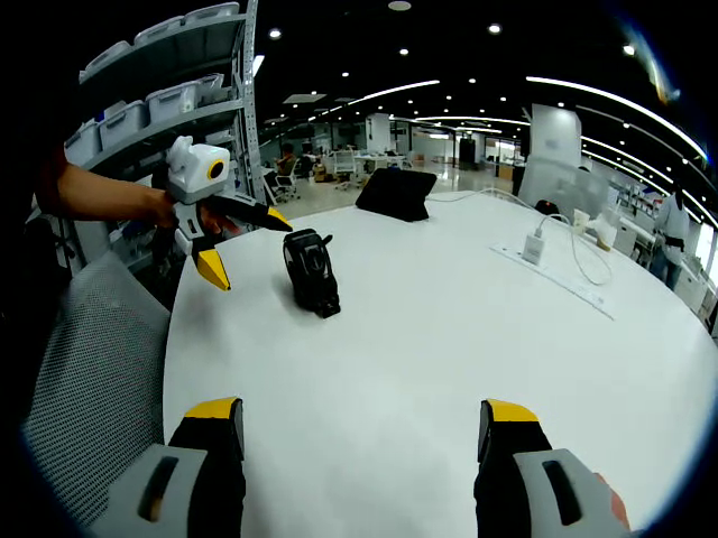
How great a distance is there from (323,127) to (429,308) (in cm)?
630.0

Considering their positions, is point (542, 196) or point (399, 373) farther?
point (542, 196)

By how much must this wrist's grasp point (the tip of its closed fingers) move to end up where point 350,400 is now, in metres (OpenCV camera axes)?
(-0.014, 0.035, 0.059)

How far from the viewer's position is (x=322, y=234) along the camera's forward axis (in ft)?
1.665

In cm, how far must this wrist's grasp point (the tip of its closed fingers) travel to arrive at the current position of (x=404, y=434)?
6.7

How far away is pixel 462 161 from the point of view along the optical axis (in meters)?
4.732

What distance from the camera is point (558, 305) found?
0.874 feet

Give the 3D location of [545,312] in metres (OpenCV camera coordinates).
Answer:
(0.255, 0.036, 0.257)

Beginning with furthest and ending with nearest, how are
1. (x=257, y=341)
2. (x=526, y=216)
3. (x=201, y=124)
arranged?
(x=201, y=124)
(x=526, y=216)
(x=257, y=341)

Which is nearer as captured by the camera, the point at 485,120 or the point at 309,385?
the point at 309,385

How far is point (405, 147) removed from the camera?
4944mm

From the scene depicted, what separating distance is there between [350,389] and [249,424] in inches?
3.77

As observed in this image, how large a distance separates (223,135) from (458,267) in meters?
2.414

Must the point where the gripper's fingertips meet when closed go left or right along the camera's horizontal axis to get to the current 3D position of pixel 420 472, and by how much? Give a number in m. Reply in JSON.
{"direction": "right", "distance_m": 0.037}

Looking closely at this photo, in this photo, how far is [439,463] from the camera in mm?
131

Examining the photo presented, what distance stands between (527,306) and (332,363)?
10.53 inches

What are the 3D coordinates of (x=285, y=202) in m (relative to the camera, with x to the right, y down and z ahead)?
(-1.382, -1.509, 3.936)

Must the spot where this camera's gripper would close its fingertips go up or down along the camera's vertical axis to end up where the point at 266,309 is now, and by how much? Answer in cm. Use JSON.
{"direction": "up", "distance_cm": 3.0}

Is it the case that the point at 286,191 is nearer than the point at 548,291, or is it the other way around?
the point at 548,291

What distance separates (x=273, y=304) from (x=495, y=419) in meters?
0.291

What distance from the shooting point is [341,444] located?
0.151m

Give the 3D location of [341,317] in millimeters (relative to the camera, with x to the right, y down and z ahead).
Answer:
(-24, 37, 277)

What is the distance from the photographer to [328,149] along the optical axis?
4846 mm

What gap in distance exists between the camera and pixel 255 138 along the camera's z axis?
0.807m

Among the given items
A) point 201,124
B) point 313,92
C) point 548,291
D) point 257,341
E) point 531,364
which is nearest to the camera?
point 531,364

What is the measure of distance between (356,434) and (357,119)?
6442 mm

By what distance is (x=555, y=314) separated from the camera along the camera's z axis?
251 mm
